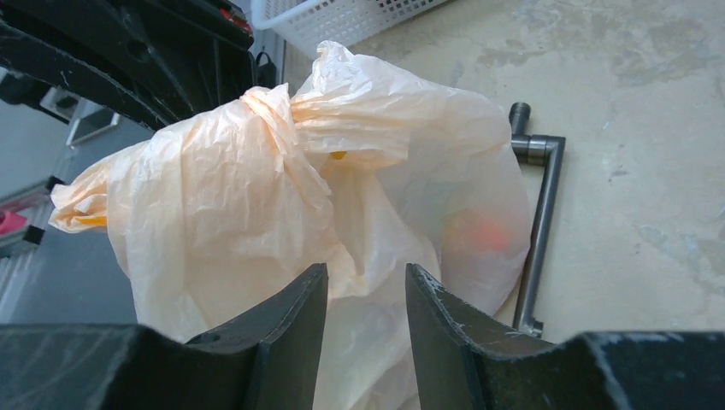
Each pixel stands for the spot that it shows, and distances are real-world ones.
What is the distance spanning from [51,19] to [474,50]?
0.42m

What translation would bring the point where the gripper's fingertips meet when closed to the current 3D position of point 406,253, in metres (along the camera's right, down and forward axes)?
(0.022, -0.003, 0.053)

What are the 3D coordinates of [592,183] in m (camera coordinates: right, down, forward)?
(0.201, -0.024, 0.331)

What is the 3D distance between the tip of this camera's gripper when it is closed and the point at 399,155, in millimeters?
58

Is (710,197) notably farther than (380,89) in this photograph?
Yes

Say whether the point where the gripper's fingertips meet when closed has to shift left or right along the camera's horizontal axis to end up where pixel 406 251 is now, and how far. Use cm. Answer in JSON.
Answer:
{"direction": "right", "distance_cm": 2.2}

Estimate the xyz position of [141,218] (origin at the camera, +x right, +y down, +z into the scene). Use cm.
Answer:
(-8.0, 0.3, 12.9)

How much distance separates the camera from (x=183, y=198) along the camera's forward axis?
5.17 inches

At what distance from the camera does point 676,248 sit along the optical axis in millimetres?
284

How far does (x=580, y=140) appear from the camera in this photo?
1.156 feet

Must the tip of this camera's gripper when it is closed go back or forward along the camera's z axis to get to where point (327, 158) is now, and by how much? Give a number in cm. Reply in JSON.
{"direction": "forward", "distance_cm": 2.0}

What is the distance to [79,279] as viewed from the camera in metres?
0.57

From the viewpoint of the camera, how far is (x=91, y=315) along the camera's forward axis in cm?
51.9

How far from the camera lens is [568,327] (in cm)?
29.1

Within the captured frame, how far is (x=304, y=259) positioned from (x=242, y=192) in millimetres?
41

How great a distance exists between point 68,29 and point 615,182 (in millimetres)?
382

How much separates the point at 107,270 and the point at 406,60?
0.53m

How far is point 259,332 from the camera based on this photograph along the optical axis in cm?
7.7

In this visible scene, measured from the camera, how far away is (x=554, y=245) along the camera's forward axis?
321 millimetres

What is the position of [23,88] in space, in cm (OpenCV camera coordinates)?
(-164.0, -57.7, 174.0)

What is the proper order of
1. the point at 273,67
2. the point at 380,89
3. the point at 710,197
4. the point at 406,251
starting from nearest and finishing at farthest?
the point at 380,89
the point at 406,251
the point at 710,197
the point at 273,67

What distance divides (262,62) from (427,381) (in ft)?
2.06

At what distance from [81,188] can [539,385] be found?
153mm

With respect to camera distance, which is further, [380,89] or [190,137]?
[380,89]

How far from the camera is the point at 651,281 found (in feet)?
0.92

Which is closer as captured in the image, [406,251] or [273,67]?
[406,251]

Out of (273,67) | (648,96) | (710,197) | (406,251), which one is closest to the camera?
(406,251)
